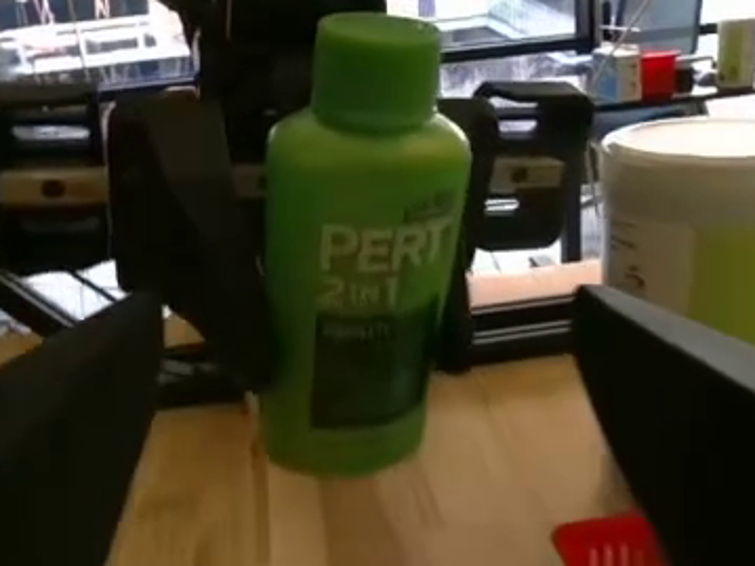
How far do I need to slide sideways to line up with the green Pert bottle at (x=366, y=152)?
Looks like 2 millimetres to the left.
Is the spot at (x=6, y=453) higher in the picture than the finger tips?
No.
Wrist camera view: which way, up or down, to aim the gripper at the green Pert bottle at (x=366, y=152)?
Up from the camera's view.
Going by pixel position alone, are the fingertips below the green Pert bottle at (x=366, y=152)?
Yes.
